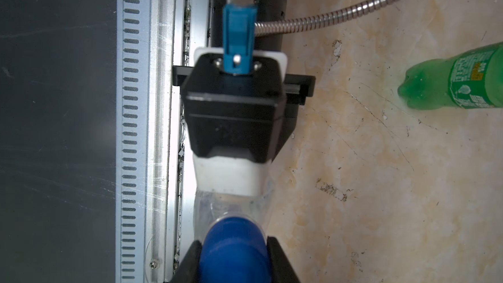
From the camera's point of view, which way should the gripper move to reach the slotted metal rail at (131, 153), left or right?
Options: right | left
left
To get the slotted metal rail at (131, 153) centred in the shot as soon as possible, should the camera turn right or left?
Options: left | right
left
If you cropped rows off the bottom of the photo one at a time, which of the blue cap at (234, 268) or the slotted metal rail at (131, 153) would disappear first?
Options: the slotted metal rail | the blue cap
the blue cap
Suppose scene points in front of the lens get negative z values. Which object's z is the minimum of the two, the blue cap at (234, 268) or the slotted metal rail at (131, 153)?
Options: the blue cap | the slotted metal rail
the slotted metal rail
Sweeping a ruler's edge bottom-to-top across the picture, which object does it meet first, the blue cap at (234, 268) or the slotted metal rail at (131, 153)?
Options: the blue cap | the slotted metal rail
the blue cap
